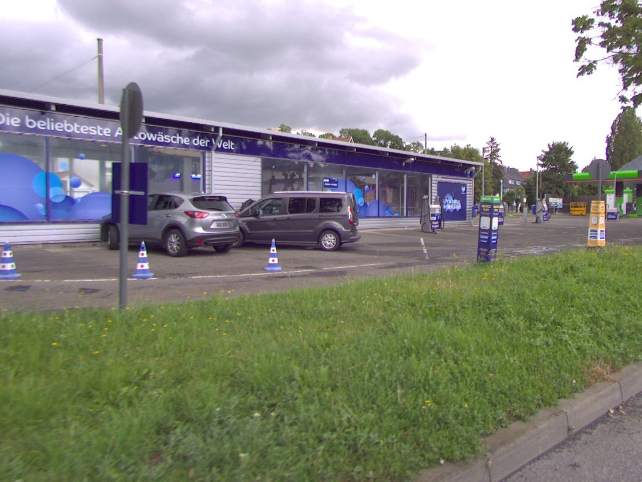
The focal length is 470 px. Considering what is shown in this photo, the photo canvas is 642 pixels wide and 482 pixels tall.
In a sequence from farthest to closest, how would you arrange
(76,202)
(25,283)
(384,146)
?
(384,146)
(76,202)
(25,283)

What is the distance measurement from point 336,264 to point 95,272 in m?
4.98

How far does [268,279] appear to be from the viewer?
886 cm

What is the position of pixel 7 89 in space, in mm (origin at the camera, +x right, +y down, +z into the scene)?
(-8069, -3763, 12553)

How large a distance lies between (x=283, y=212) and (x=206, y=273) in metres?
5.65

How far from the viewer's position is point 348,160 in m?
22.5

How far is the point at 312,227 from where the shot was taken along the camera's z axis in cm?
1470

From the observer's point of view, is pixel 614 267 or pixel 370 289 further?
pixel 614 267

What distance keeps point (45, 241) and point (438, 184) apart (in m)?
20.9

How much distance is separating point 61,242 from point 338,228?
26.7ft

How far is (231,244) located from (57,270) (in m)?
4.65

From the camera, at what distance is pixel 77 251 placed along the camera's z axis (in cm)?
1310

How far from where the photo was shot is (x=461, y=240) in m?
18.9

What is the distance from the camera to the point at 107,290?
767 centimetres

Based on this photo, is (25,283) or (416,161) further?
(416,161)

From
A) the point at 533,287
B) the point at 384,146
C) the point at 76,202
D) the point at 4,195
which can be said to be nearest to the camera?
the point at 533,287

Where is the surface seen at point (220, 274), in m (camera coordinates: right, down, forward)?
(-1.94, 0.61, 9.34)

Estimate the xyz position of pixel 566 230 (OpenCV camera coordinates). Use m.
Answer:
(14.03, -0.59, 26.18)

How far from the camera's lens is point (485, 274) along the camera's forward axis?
305 inches

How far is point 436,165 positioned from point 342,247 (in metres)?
14.8

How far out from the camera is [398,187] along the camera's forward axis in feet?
95.8

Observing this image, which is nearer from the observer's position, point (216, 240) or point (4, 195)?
point (216, 240)

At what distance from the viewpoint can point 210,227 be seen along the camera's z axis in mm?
12217
